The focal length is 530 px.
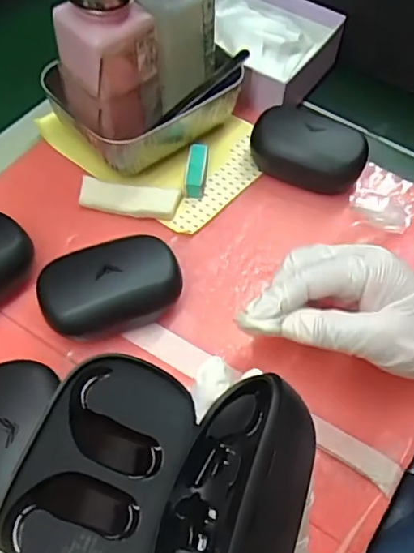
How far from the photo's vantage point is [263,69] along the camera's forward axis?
0.451m

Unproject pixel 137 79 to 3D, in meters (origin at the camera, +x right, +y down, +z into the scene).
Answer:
(-0.046, -0.129, 0.360)

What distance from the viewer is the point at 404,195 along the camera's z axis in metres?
0.407

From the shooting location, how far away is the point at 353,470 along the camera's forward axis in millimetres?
293

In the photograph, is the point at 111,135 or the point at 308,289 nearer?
the point at 308,289

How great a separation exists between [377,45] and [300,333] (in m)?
0.311

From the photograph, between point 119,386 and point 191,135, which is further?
point 191,135

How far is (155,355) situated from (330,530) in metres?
0.142

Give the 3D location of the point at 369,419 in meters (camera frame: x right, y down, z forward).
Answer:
(0.098, 0.087, 0.312)

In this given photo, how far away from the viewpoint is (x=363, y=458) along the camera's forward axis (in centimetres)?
29.8

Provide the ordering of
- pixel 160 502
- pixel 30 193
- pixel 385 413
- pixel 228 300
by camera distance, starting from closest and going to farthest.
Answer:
pixel 160 502, pixel 385 413, pixel 228 300, pixel 30 193

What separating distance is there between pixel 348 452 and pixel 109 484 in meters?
0.164

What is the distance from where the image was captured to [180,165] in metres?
0.415

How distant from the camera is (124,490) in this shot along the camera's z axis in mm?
189

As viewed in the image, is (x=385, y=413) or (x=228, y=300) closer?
(x=385, y=413)

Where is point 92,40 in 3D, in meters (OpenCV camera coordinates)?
(-0.068, -0.140, 0.330)

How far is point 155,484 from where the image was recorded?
19.3 cm

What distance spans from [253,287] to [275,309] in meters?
0.074

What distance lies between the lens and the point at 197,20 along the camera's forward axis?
372 mm

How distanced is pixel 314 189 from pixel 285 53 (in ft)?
0.441

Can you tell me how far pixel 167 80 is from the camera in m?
0.386

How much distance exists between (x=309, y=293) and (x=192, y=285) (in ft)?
0.311

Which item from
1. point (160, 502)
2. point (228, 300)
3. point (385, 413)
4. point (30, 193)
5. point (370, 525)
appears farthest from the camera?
point (30, 193)
